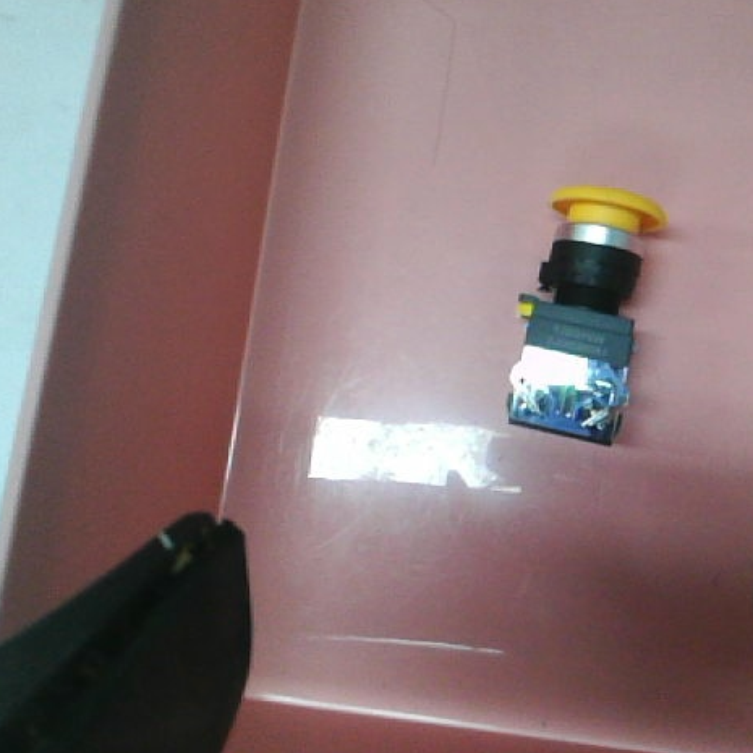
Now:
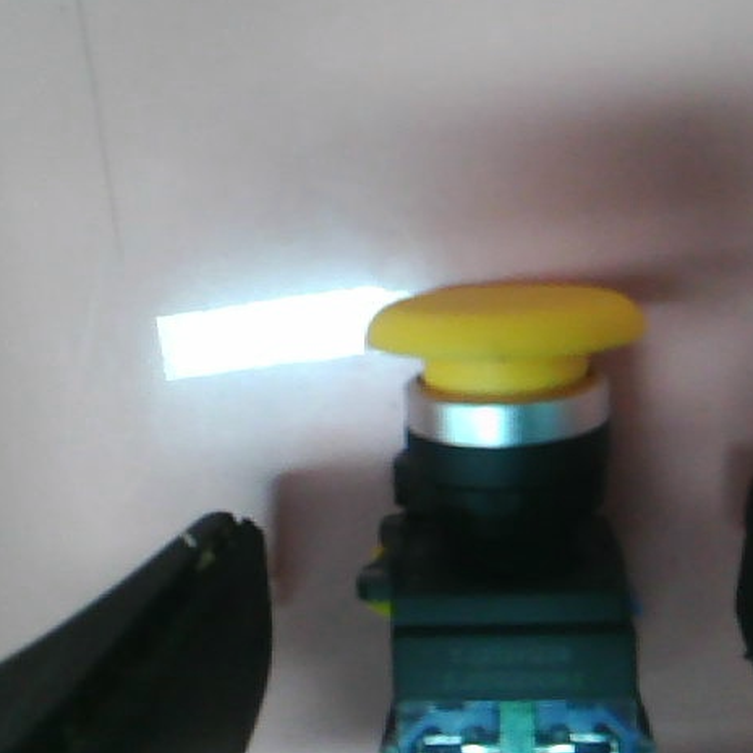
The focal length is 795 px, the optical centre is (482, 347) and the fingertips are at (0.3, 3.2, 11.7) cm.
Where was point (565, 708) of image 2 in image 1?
[596, 365]
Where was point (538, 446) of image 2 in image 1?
[613, 247]
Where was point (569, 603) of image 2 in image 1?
[609, 319]
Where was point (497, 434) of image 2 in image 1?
[597, 238]
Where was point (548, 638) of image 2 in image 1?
[596, 331]
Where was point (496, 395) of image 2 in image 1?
[600, 223]
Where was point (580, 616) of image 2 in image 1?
[612, 327]
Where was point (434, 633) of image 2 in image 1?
[549, 319]
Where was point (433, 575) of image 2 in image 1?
[552, 299]
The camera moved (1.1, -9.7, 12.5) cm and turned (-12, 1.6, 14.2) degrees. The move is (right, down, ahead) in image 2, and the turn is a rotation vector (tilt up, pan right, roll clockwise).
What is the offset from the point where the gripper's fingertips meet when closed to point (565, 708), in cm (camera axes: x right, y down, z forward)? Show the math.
In image 1: (596, 365)
Lens distortion: small
With the camera's turn undone = (596, 365) rotated by (12, -1.6, -14.2) degrees = (556, 172)
Shift in y = 172 − 708 = -536 px
Pixels from centre = 172 − 347 = -175 px
Depth = (focal length × move down − pixels from centre × move ahead) ÷ shift = (795 × (-9.7) − (-175) × 12.5) ÷ (-536) = (-7711.5 − (-2187.5)) ÷ (-536) = -5524 ÷ (-536) = 10.3 cm
Right of the camera = (x − centre x) × depth ÷ focal length = (565 − 482) × 10.3 ÷ 795 = 1.1 cm
Down from the camera = (y − centre y) × depth ÷ focal length = (708 − 347) × 10.3 ÷ 795 = 4.7 cm
Offset = (right, down, depth) − fingertips = (1.1, 4.7, 10.3) − (0.3, 3.2, 11.7) = (0.8, 1.5, -1.4) cm
Between the fingers? yes
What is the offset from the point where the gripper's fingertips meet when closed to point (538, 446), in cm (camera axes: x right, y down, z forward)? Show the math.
In image 1: (613, 247)
Lens distortion: small
With the camera's turn undone = (613, 247) rotated by (12, -1.6, -14.2) degrees = (546, 45)
Shift in y = 45 − 446 = -401 px
Pixels from centre = 45 − 347 = -302 px
Depth = (focal length × move down − pixels from centre × move ahead) ÷ shift = (795 × (-9.7) − (-302) × 12.5) ÷ (-401) = (-7711.5 − (-3775)) ÷ (-401) = -3936.5 ÷ (-401) = 9.8 cm
Right of the camera = (x − centre x) × depth ÷ focal length = (538 − 482) × 9.8 ÷ 795 = 0.7 cm
Down from the camera = (y − centre y) × depth ÷ focal length = (446 − 347) × 9.8 ÷ 795 = 1.2 cm
Offset = (right, down, depth) − fingertips = (0.7, 1.2, 9.8) − (0.3, 3.2, 11.7) = (0.4, -2.0, -1.9) cm
Between the fingers? no
